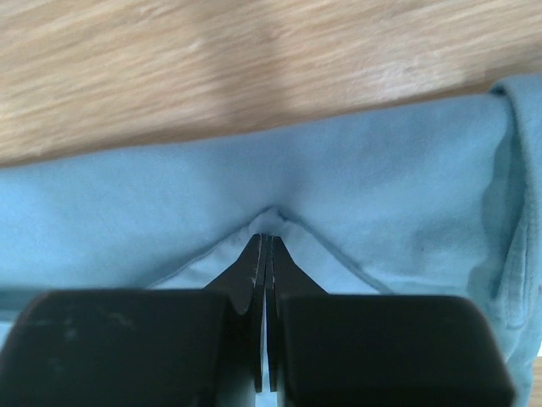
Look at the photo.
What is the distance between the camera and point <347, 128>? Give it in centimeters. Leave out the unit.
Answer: 13.2
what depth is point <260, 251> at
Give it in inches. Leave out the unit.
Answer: 4.8
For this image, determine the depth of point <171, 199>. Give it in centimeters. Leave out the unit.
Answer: 15.6
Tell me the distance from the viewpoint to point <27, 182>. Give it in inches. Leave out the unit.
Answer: 6.4
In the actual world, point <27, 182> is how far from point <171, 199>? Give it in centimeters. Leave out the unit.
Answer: 7.4
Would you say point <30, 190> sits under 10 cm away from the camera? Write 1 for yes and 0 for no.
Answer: 0
